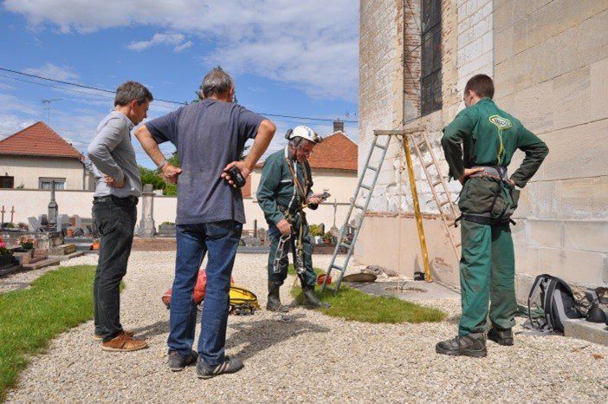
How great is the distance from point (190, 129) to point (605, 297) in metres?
3.63

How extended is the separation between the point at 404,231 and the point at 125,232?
242 inches

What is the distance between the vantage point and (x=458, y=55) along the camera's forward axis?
7.71 metres

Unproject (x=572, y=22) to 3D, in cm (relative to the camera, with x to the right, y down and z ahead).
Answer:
(273, -182, 507)

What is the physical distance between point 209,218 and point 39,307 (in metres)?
3.07

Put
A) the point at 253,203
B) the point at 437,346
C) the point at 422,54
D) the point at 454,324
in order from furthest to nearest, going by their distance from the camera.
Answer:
the point at 253,203 → the point at 422,54 → the point at 454,324 → the point at 437,346

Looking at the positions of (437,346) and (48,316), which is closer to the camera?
(437,346)

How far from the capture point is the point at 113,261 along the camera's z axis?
386cm

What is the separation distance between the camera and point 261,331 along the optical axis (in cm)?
442

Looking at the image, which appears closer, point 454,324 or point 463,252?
point 463,252

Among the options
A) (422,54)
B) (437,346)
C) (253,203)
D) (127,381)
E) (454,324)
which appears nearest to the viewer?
(127,381)

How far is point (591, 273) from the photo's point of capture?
188 inches

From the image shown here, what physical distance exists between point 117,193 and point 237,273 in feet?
17.3

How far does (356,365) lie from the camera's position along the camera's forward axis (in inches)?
132

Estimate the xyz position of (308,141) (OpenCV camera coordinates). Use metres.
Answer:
(0.05, -0.64, 5.32)

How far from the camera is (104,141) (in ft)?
12.4

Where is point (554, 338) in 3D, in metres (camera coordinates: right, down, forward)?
(2.04, 1.11, 4.08)

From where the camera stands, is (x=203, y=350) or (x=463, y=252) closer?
(x=203, y=350)

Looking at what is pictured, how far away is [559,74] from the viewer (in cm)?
526

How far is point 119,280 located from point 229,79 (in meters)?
1.79

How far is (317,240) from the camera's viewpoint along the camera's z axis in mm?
17359

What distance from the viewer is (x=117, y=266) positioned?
3873 mm

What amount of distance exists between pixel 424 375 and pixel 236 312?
8.16ft
